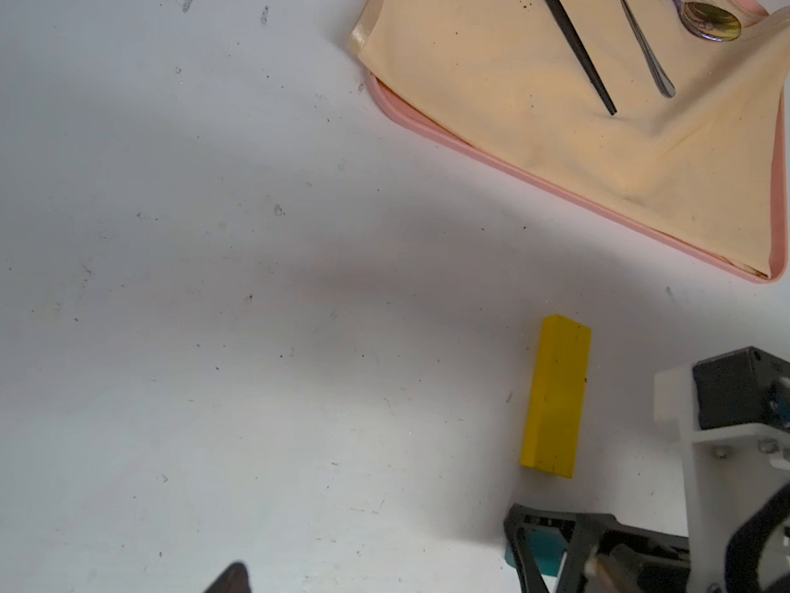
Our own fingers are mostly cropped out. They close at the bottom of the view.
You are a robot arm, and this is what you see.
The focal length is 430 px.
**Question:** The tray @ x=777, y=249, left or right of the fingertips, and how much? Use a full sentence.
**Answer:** Taken left-right from the claw, the tray @ x=777, y=249 is located 31.0 centimeters right.

